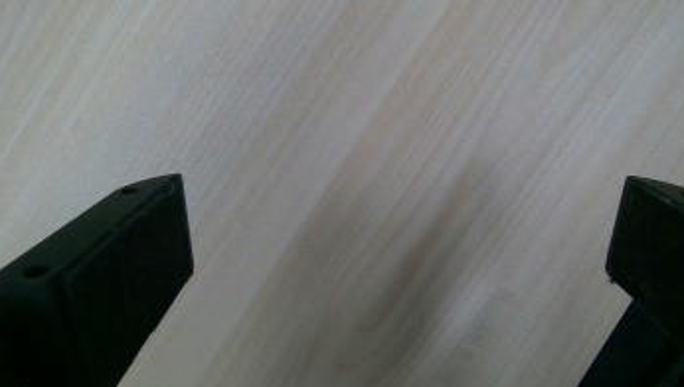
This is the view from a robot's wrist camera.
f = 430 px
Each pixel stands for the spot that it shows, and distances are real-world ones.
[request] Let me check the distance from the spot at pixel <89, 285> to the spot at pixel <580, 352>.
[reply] Around 14.5 cm.
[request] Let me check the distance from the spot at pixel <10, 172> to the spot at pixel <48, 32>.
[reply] Around 4.8 cm.
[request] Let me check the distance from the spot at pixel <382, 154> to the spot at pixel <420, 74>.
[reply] Around 3.0 cm.
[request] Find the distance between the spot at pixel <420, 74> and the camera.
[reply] Around 14.1 cm.
